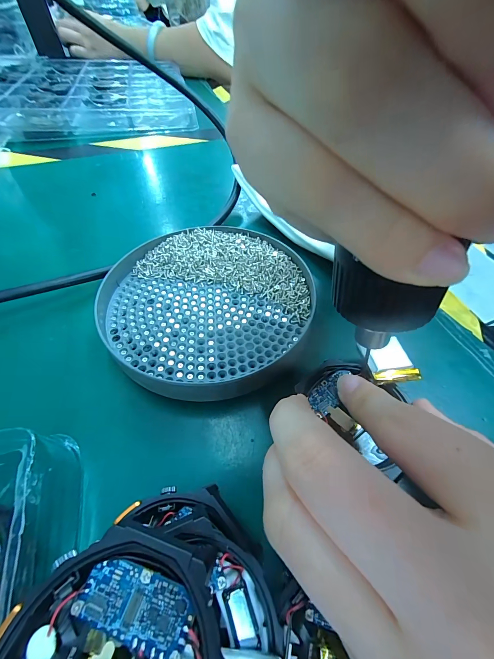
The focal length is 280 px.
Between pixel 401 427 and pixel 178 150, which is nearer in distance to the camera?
pixel 401 427

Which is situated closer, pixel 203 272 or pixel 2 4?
pixel 203 272

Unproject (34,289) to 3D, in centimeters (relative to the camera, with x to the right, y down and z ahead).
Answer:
(-12.0, -2.3, 15.9)

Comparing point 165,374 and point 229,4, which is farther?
point 229,4

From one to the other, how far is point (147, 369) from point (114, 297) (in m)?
0.06

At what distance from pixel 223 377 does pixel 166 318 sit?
48 mm

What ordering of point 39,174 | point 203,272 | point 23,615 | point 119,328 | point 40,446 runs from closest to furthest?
point 23,615, point 40,446, point 119,328, point 203,272, point 39,174

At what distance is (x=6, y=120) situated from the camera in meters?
0.31

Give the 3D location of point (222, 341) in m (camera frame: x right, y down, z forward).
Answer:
(-0.013, 0.006, 0.144)

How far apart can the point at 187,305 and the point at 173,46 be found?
2.013 ft

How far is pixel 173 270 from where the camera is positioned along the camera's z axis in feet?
0.56

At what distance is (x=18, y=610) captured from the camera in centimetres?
6.3

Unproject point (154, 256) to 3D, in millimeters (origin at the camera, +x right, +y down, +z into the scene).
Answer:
(-58, -45, 176)

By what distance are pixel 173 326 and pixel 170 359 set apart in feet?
0.07

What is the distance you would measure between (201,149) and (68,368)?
29.5 centimetres

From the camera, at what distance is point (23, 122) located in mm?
313

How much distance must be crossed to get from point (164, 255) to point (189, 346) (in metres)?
0.07

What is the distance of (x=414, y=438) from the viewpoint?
74 mm

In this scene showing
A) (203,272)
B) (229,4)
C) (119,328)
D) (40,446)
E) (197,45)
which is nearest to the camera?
(40,446)

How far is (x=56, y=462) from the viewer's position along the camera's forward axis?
4.44 inches

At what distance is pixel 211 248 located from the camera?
17.7 centimetres

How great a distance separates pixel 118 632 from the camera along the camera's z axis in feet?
0.20

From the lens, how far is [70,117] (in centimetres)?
32.7
